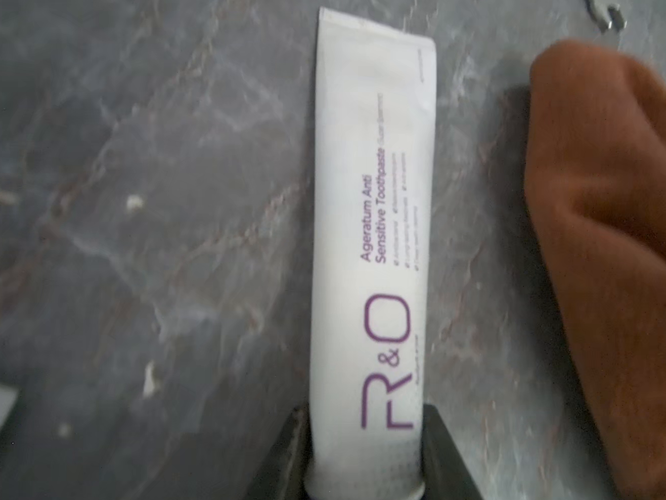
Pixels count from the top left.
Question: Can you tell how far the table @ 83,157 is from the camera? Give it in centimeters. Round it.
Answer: 10 cm

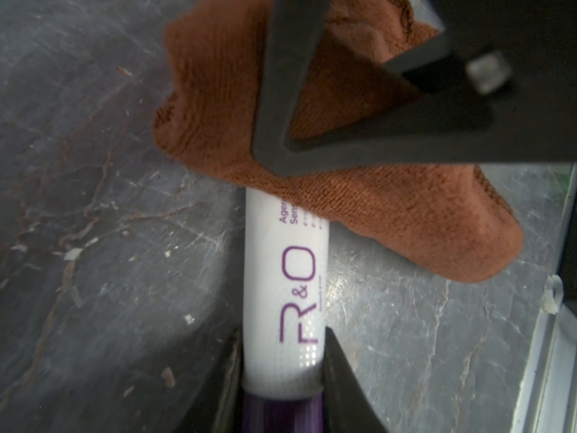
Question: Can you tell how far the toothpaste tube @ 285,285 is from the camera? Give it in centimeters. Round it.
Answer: 8 cm

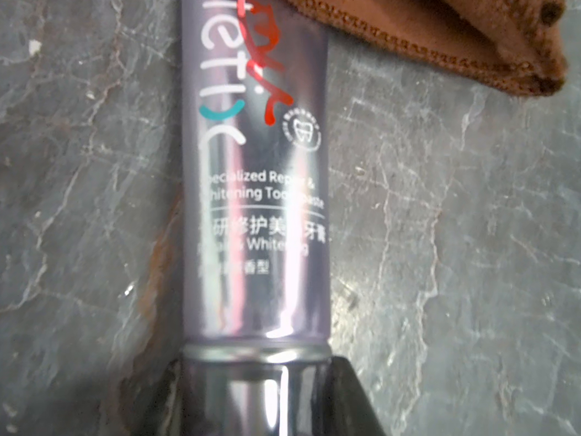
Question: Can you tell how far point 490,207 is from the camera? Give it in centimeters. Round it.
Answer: 14 cm

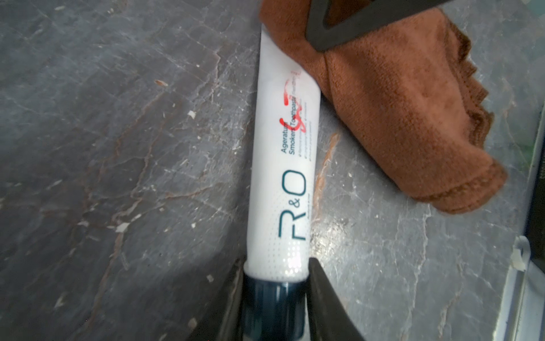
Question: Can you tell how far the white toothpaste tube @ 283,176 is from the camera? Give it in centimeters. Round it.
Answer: 9 cm

